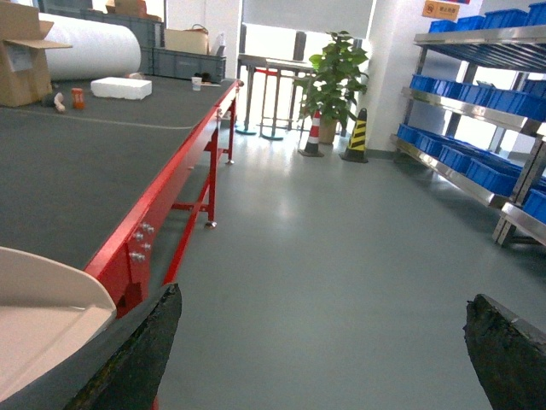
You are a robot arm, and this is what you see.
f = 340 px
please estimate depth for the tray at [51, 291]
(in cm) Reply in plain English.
That's 29.1 centimeters.
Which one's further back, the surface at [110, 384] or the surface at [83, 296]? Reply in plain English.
Looks like the surface at [83, 296].
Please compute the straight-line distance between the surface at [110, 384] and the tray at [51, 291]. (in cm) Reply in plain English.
They're about 27.7 centimeters apart.
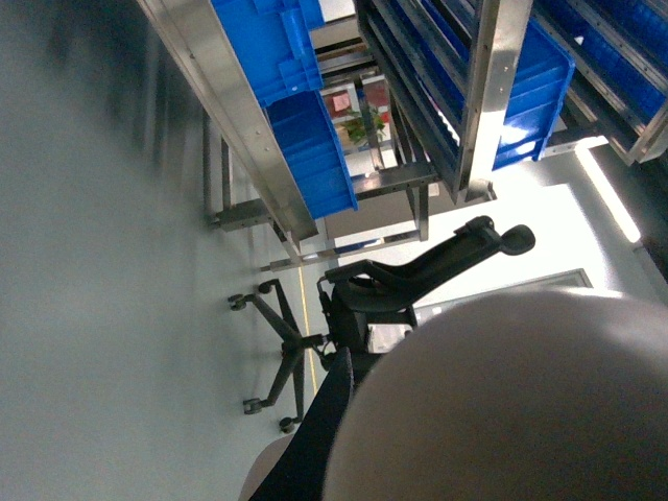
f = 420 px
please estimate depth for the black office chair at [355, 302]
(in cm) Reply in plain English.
That's 156.3 centimeters.
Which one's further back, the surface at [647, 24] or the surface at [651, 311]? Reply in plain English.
Looks like the surface at [647, 24].
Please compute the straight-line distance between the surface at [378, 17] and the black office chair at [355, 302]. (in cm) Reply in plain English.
They're about 114.6 centimeters apart.
